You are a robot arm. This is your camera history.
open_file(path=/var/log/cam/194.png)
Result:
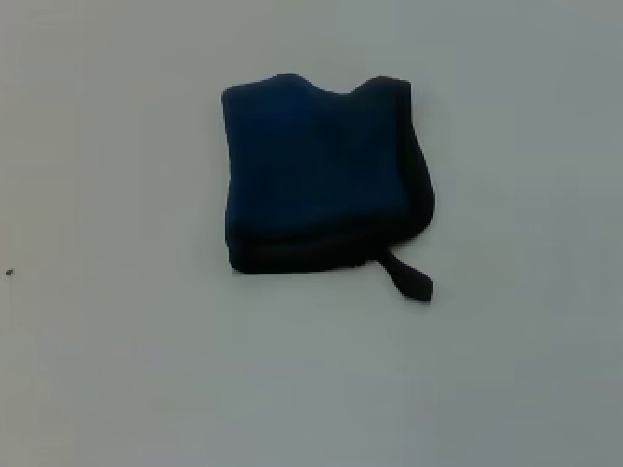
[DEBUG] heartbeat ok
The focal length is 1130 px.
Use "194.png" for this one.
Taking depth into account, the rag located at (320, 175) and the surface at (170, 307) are 105 millimeters apart.
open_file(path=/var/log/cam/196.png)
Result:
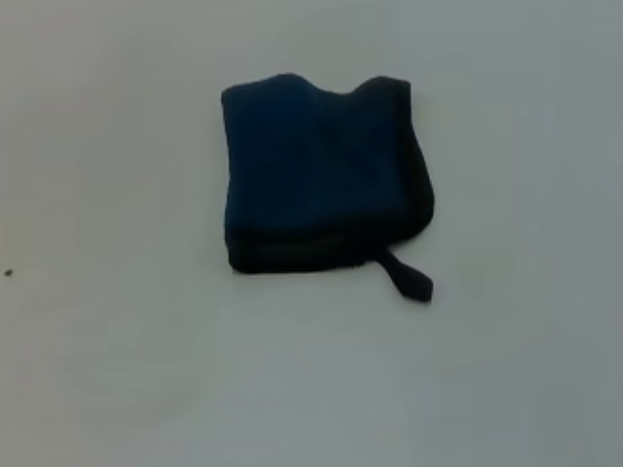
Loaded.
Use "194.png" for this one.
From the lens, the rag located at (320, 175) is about 602 millimeters away.
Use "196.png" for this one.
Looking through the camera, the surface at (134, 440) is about 533 millimeters away.
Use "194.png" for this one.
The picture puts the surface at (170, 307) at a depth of 578 millimeters.
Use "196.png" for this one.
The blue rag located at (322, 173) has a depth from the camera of 602 millimeters.
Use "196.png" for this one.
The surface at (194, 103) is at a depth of 664 millimeters.
